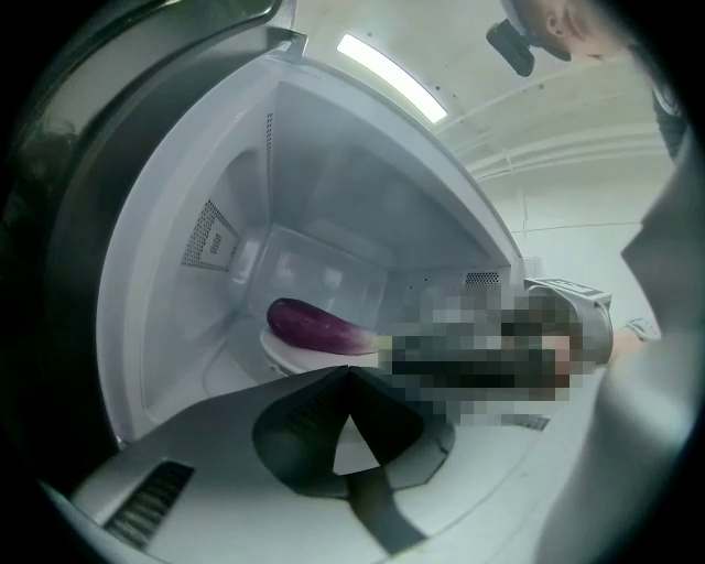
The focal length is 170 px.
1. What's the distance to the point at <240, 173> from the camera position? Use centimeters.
about 10cm
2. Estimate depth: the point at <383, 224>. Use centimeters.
about 19cm
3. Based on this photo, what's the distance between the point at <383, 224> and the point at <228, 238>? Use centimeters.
about 19cm
